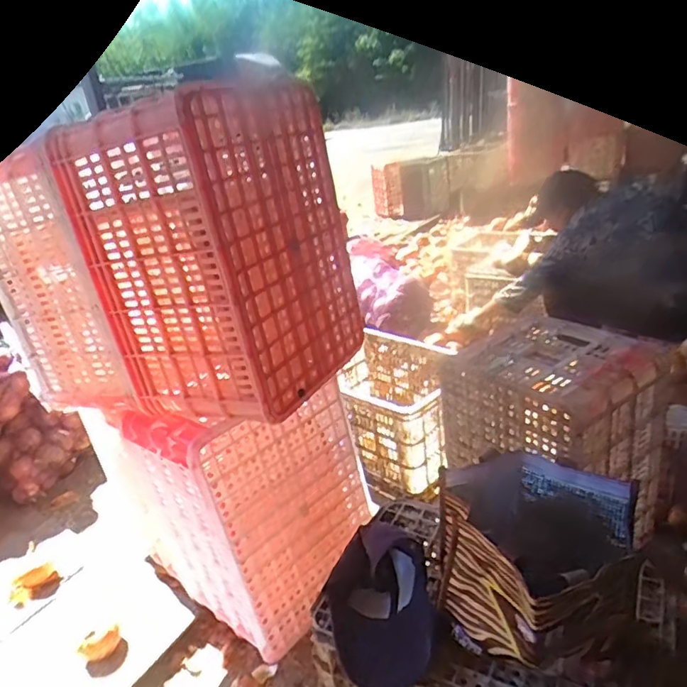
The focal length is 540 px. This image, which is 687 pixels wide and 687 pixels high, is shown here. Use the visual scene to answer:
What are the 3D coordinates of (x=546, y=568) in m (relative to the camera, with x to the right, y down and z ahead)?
(0.302, 0.335, 0.801)

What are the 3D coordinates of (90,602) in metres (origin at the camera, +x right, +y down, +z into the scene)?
(-0.558, 0.570, 1.187)

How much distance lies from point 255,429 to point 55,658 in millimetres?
677

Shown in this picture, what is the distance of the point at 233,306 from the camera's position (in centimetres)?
72.6

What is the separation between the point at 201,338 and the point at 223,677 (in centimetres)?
70.9

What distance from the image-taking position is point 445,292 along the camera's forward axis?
1.804 meters

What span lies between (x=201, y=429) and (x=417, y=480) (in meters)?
0.636

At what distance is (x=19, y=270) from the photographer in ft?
2.981

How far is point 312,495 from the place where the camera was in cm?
102.0

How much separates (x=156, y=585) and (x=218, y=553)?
1.209 feet

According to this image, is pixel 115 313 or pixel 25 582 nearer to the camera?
pixel 115 313

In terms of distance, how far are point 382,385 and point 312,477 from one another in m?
0.627

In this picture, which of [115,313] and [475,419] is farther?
[475,419]

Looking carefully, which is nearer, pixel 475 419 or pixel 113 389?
pixel 113 389

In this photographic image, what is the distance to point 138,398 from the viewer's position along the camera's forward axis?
2.976 feet

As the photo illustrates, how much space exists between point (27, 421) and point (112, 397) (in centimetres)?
76.1

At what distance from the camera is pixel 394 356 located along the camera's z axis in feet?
4.898

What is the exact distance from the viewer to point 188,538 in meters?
1.022

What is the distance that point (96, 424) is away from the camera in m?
1.152

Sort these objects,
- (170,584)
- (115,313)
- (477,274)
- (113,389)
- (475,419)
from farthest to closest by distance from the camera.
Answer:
(477,274) > (170,584) > (475,419) > (113,389) > (115,313)

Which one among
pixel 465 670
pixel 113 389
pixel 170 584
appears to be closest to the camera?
pixel 465 670

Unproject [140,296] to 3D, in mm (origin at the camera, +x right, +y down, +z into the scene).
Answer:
(-301, -70, 796)

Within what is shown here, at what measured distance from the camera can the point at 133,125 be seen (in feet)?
2.177
